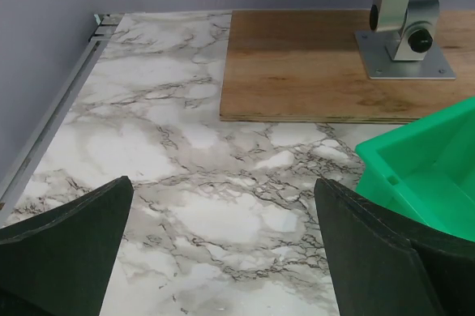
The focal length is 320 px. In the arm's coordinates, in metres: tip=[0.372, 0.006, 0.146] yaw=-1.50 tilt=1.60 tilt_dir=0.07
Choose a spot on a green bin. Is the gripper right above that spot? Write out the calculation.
Green bin: at (429, 172)
Going straight down, the gripper lands at: (234, 282)
Gap right in the picture ≈ 0.183 m
Gap up in the picture ≈ 0.095 m
Picture right, in the arm's axes = (cos(yaw), sin(yaw)) = (cos(-1.50), sin(-1.50)) = (0.071, -0.997)
Picture up, in the arm's axes = (-sin(yaw), cos(yaw)) = (0.997, 0.071)
Move = gap right × picture right + gap up × picture up = 0.183 × (0.071, -0.997) + 0.095 × (0.997, 0.071) = (0.108, -0.176) m
Goal = tip + move = (0.372, 0.006) + (0.108, -0.176) = (0.480, -0.170) m
Distance to move = √(0.108² + (-0.176)²) = 0.206 m
Lined up (within 0.02 m)? 0.206 ≥ 0.02, so no
